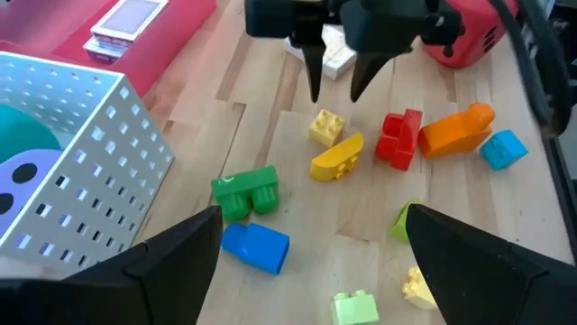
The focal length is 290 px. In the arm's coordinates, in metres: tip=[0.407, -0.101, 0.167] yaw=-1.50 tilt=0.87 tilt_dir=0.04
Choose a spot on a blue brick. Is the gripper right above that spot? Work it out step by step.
Blue brick: pixel (255, 243)
Where the gripper would land: (296, 285)
Offset right in the image ≈ -0.036 m
Offset up in the image ≈ 0.031 m
Image right, in the arm's axes = (cos(yaw), sin(yaw)) = (cos(-1.50), sin(-1.50)) = (0.071, -0.997)
Image up, in the arm's axes = (-sin(yaw), cos(yaw)) = (0.997, 0.071)
Move = offset right × image right + offset up × image up = -0.036 × (0.071, -0.997) + 0.031 × (0.997, 0.071) = (0.028, 0.038) m
Target = tip + move = (0.407, -0.101) + (0.028, 0.038) = (0.435, -0.063) m
Length of the move = √(0.028² + 0.038²) = 0.047 m
Lined up (within 0.02 m)? 0.047 ≥ 0.02, so no
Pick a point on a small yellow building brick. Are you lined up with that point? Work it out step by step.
Small yellow building brick: pixel (325, 130)
Where the gripper would land: (296, 285)
Offset right in the image ≈ 0.034 m
Offset up in the image ≈ 0.161 m
Image right, in the arm's axes = (cos(yaw), sin(yaw)) = (cos(-1.50), sin(-1.50)) = (0.071, -0.997)
Image up, in the arm's axes = (-sin(yaw), cos(yaw)) = (0.997, 0.071)
Move = offset right × image right + offset up × image up = 0.034 × (0.071, -0.997) + 0.161 × (0.997, 0.071) = (0.163, -0.022) m
Target = tip + move = (0.407, -0.101) + (0.163, -0.022) = (0.570, -0.123) m
Length of the move = √(0.163² + (-0.022)²) = 0.164 m
Lined up (within 0.02 m)? 0.164 ≥ 0.02, so no
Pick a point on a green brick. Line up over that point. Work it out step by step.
Green brick: pixel (245, 190)
Where the gripper would land: (296, 285)
Offset right in the image ≈ -0.048 m
Offset up in the image ≈ 0.082 m
Image right, in the arm's axes = (cos(yaw), sin(yaw)) = (cos(-1.50), sin(-1.50)) = (0.071, -0.997)
Image up, in the arm's axes = (-sin(yaw), cos(yaw)) = (0.997, 0.071)
Move = offset right × image right + offset up × image up = -0.048 × (0.071, -0.997) + 0.082 × (0.997, 0.071) = (0.078, 0.054) m
Target = tip + move = (0.407, -0.101) + (0.078, 0.054) = (0.485, -0.047) m
Length of the move = √(0.078² + 0.054²) = 0.095 m
Lined up before moving (within 0.02 m)? 0.095 ≥ 0.02, so no
